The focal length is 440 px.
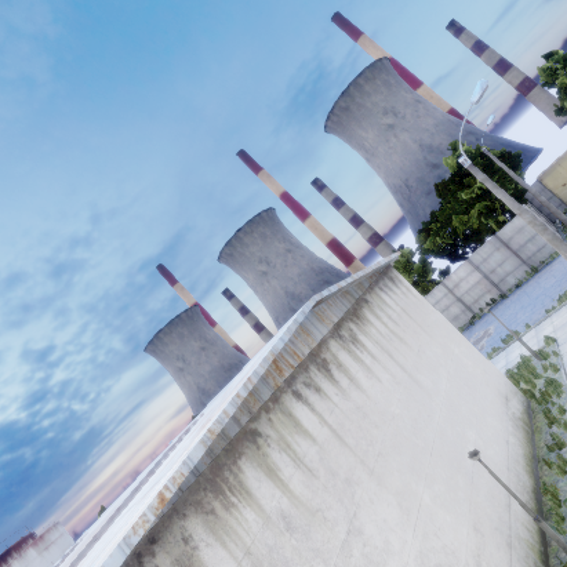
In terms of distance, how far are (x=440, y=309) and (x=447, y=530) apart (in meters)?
27.3

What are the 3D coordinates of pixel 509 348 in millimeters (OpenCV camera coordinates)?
(12608, 3491, 24730)

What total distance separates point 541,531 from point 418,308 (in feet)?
26.4

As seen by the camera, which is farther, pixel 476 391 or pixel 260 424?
pixel 476 391

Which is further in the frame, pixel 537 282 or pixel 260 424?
pixel 537 282

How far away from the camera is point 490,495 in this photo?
12.4 m

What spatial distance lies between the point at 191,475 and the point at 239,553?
1349 mm

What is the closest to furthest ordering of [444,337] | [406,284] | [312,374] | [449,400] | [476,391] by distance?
[312,374] → [449,400] → [476,391] → [444,337] → [406,284]

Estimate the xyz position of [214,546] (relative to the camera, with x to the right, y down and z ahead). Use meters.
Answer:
(-1.01, 3.88, 7.12)

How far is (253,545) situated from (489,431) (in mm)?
10225

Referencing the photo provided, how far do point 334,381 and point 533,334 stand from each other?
17007 mm

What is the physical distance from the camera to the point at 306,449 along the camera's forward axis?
31.2 feet

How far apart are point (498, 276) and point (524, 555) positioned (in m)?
25.2

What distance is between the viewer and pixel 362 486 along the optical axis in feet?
32.0

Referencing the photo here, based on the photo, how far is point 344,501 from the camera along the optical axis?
9202 millimetres

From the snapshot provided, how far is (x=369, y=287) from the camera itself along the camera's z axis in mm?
16604

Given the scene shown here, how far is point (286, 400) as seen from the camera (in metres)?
10.0

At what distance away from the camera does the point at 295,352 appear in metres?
11.4

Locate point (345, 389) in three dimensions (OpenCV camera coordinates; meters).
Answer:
(1.61, 2.65, 11.60)

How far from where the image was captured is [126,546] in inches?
230

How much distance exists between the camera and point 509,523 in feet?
39.7

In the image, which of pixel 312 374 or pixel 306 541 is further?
pixel 312 374

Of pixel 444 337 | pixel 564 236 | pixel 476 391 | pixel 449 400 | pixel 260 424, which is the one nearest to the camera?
pixel 260 424
